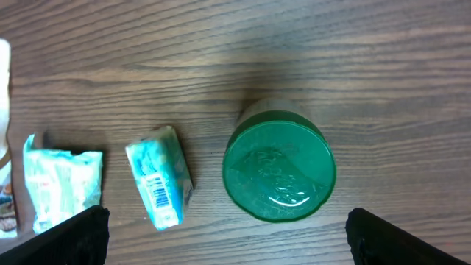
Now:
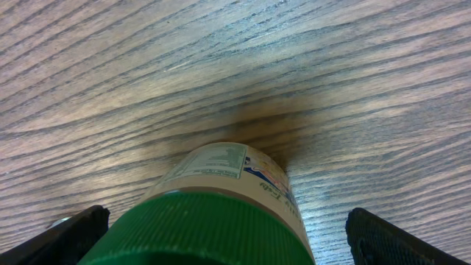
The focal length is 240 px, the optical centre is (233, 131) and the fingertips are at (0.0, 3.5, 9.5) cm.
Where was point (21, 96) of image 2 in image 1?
[157, 43]
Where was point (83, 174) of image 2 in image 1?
[184, 101]
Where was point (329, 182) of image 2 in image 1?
[333, 134]
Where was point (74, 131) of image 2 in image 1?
[186, 73]
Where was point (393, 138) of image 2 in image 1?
[376, 116]
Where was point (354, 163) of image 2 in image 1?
[351, 126]
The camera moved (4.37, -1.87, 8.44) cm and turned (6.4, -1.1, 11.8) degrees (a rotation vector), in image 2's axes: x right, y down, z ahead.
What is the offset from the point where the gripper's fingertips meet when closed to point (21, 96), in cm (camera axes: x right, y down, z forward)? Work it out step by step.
Match in image 1: (157, 43)
Lens distortion: small
With the camera's turn undone = (157, 43) rotated by (-6.4, 1.1, -11.8) degrees = (151, 89)
Disparity in x = 151 - 21 = 130 px
Pixels from centre = 151 - 233 = -82 px
Depth = (focal length · move right - pixels from centre · move ahead) / disparity = (240 · 4.37 - (-82) · 8.44) / 130 = (1048.8 - (-692.08)) / 130 = 1740.88 / 130 = 13.4 cm
Right of the camera ≈ -12.0 cm
Down from the camera ≈ -2.0 cm
Offset = (right, down, depth) - fingertips = (-12.0, -2.0, 13.4) - (0.0, 3.5, 9.5) = (-12.0, -5.5, 3.9) cm
If I closed now, would that point be between the fingertips? no
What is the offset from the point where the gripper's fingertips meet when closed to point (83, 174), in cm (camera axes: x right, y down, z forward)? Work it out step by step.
Match in image 1: (184, 101)
Lens distortion: small
With the camera's turn undone = (184, 101) rotated by (-6.4, 1.1, -11.8) degrees = (187, 138)
Disparity in x = 187 - 83 = 104 px
Pixels from centre = 187 - 233 = -46 px
Depth = (focal length · move right - pixels from centre · move ahead) / disparity = (240 · 4.37 - (-46) · 8.44) / 104 = (1048.8 - (-388.24)) / 104 = 1437.04 / 104 = 13.8 cm
Right of the camera = (x - centre x) · depth / focal length = (83 - 233) · 13.8 / 240 = -8.6 cm
Down from the camera = (y - centre y) · depth / focal length = (174 - 131) · 13.8 / 240 = 2.5 cm
Offset = (right, down, depth) - fingertips = (-8.6, 2.5, 13.8) - (0.0, 3.5, 9.5) = (-8.6, -1.0, 4.3) cm
If I closed now, would that point be between the fingertips? no
